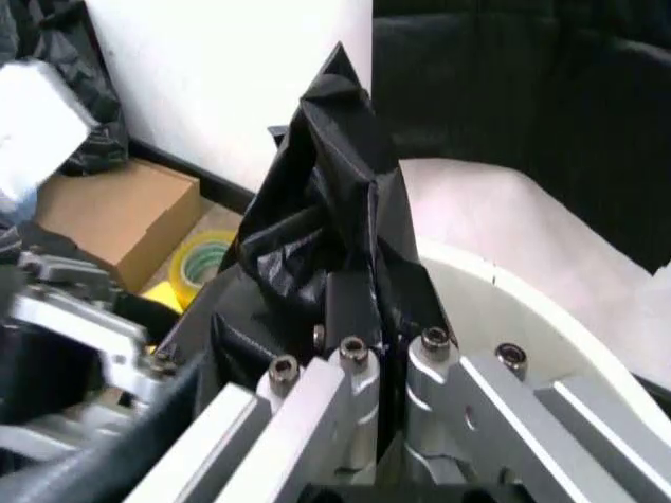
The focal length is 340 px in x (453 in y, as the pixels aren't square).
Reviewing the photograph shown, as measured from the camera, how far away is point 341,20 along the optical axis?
40.9 centimetres

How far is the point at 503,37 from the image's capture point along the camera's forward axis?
310mm

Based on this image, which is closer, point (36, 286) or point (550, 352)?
point (36, 286)

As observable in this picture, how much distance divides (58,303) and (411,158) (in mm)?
343

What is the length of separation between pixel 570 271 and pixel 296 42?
397 millimetres

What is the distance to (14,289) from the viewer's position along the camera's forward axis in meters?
0.12

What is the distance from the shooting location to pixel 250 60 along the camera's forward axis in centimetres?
50.7

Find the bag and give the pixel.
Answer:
(327, 211)

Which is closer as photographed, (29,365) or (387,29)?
(29,365)

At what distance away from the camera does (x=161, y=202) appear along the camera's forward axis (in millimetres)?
619

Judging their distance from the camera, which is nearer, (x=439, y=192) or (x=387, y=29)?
(x=387, y=29)

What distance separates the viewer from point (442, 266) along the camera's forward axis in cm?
22.4

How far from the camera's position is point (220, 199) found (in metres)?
0.69

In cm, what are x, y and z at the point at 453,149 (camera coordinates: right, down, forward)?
(13.0, -8.4, 38.1)

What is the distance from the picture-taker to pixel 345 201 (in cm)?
12.8

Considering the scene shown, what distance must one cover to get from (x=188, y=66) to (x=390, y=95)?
39.3 centimetres

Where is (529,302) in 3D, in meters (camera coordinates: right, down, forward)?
(0.115, 0.023, 0.203)

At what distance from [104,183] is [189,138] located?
0.572 ft
